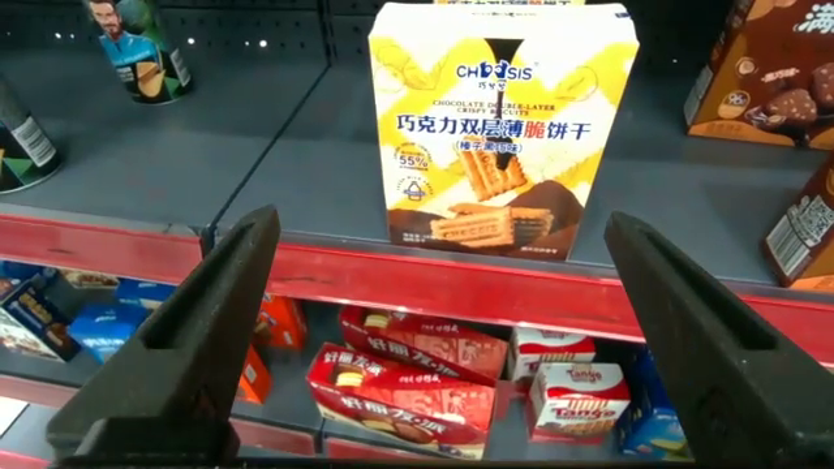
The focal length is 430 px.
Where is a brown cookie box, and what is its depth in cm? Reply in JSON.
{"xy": [760, 99], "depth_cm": 32.1}
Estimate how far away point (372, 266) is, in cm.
27.7
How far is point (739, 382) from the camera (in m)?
0.071
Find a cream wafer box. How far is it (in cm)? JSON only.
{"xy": [577, 404], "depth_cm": 48.2}
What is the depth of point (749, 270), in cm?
25.9
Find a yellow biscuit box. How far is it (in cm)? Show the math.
Position in the image: (502, 77)
Opposite edges: (378, 131), (608, 132)
Span in pixels = √((608 − 378)² + (132 − 131)²) = 230 px
Physical span ≈ 10.9 cm
Distance = focal length × physical span ÷ span in pixels = 430 × 10.9 ÷ 230 = 20.4 cm
